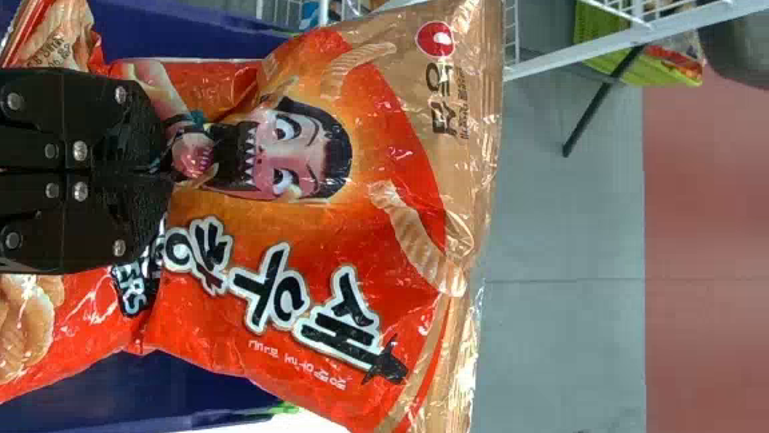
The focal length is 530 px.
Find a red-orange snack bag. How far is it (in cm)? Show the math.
Pixel: (329, 221)
Endpoints: (168, 229), (484, 234)
Size in pixels = √((484 - 168)² + (234 - 229)²) = 316 px
True size ≈ 10.8 cm
Depth = focal length · true size / size in pixels = 530 · 10.8 / 316 = 18.1 cm
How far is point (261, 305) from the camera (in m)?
0.17
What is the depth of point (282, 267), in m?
0.17
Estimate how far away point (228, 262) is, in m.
0.18
